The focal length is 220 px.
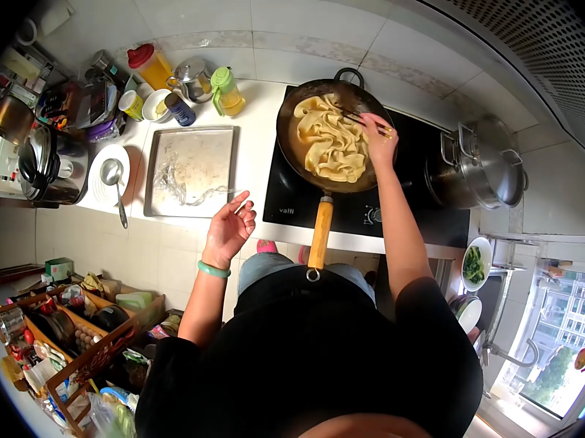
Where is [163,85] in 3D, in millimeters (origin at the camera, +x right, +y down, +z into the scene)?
(-446, -452, 567)

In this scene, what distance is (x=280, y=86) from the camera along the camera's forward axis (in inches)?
24.98

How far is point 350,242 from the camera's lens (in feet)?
2.185

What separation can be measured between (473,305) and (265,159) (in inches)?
37.07

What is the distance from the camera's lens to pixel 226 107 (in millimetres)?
599

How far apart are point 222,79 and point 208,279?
0.470 meters

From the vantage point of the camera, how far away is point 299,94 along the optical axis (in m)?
0.535

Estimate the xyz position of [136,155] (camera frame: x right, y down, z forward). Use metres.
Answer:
(-0.541, -0.218, 0.612)

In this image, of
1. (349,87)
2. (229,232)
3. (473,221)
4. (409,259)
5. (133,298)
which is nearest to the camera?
(409,259)

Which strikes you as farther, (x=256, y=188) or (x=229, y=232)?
(x=256, y=188)

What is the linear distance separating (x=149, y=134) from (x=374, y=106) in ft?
2.359

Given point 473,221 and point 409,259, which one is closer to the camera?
point 409,259

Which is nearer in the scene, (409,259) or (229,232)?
(409,259)

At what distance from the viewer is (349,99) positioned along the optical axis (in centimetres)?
55.7

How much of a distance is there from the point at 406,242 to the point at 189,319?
17.16 inches

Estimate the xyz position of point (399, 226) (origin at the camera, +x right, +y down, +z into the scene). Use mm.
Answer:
(206, 14, 397)

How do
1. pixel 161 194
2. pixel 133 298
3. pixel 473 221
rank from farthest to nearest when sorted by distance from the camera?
pixel 133 298 > pixel 473 221 > pixel 161 194

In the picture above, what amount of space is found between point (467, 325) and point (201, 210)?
108.1 cm

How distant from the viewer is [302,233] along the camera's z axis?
64.0 centimetres

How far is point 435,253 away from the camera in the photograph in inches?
32.53

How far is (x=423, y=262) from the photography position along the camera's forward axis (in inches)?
14.12

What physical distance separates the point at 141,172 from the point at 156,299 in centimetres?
109.7

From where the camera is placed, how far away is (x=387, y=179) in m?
0.426
